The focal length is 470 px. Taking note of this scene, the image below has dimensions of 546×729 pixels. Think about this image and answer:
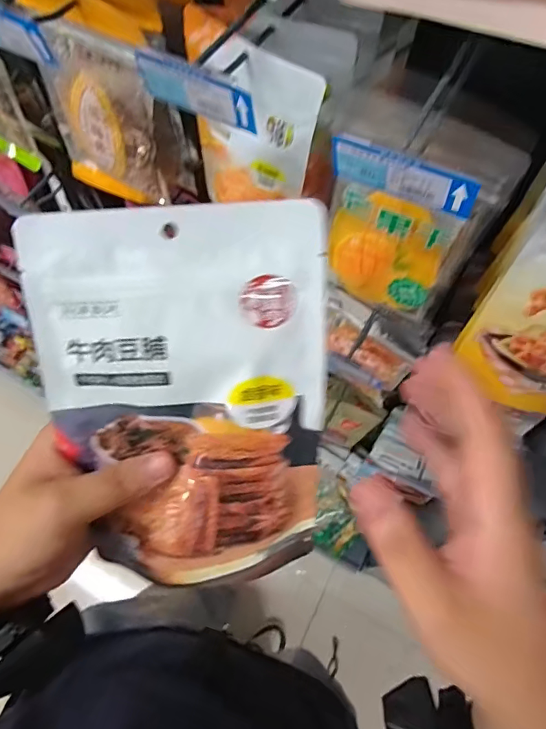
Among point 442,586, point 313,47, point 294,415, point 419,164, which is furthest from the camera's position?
point 313,47

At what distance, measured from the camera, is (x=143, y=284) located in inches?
9.53

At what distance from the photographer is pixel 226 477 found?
0.889ft

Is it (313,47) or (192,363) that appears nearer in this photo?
(192,363)

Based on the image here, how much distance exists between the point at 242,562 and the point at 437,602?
5.00 inches

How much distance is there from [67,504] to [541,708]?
0.249 m

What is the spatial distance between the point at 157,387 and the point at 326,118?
35.6 cm

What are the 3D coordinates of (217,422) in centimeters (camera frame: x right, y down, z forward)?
(-3.1, 3.2, 26.2)

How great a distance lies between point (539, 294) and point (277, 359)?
26.6 cm

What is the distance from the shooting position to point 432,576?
0.696 ft

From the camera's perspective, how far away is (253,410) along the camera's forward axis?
260mm

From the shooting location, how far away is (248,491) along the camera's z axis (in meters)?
0.279

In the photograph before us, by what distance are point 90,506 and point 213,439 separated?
0.076 metres

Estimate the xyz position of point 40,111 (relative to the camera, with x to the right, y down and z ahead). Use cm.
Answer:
(-31.1, -33.9, 61.0)

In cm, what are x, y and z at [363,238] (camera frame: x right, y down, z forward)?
(9.3, -13.0, 48.0)

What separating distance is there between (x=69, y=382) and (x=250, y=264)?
4.82 inches

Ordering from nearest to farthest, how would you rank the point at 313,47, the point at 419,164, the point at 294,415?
the point at 294,415
the point at 419,164
the point at 313,47

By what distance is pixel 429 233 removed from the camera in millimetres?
437

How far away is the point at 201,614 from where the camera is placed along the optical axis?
1.150m

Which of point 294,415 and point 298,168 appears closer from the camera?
point 294,415

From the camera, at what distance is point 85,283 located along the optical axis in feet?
0.794

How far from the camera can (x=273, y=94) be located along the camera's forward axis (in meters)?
0.405
